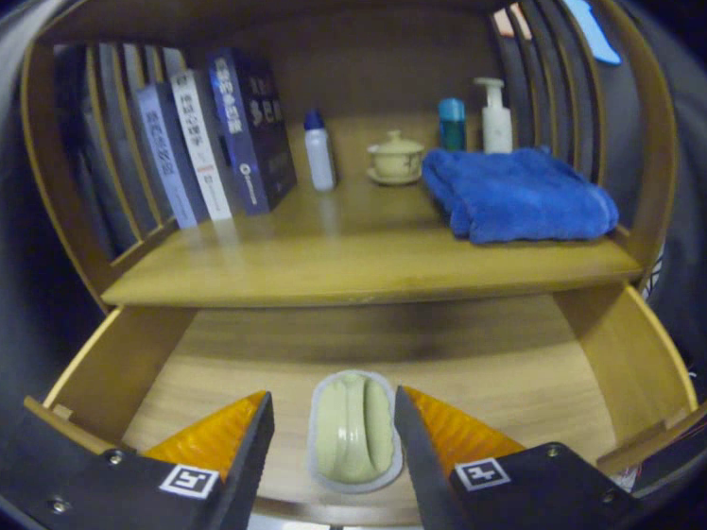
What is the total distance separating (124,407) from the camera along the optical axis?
24.4 centimetres

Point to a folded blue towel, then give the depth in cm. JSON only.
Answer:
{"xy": [519, 193], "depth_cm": 26.8}

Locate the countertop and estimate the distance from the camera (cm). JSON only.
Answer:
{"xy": [364, 256], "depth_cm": 28.4}

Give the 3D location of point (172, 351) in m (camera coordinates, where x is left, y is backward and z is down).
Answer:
(0.247, -0.356, 0.135)

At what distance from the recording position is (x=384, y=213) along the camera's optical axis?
377 mm

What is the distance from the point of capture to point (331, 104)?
1.489ft

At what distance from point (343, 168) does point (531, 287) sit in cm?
39.8

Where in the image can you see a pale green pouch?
(353,433)

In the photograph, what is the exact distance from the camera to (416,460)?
0.309 feet

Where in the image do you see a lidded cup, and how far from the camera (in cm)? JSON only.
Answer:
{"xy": [395, 157], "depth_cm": 44.6}

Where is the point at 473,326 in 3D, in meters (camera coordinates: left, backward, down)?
(-0.156, -0.375, 0.089)

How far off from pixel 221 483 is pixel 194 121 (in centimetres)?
42.6

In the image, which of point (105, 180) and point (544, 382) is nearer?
point (544, 382)

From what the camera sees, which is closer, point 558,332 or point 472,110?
point 558,332

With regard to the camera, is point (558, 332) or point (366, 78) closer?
point (558, 332)

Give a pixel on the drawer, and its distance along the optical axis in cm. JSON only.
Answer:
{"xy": [477, 369], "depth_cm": 31.2}

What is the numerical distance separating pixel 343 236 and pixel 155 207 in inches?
10.03

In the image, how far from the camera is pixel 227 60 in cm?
28.4

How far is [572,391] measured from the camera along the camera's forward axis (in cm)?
25.4

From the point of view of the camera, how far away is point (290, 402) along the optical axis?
28.8cm

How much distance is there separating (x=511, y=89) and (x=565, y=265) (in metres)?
0.37

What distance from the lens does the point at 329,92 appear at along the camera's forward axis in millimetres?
442

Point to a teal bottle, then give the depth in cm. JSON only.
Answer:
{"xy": [450, 122], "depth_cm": 39.1}
